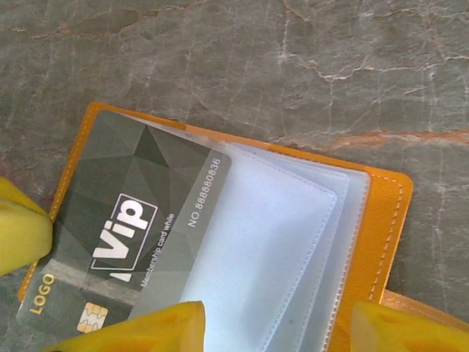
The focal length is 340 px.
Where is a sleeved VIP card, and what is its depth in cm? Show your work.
Pixel: (139, 202)
Edge pixels: (59, 213), (192, 264)
Apparent span = √((192 - 59)² + (264 - 213)²) = 142 px
True span ≈ 5.5 cm
Distance from the camera = focal length × true span / apparent span = 340 × 5.5 / 142 = 13.2 cm
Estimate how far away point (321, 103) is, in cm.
14.0
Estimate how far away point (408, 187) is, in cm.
11.8
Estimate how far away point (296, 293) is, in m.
0.12
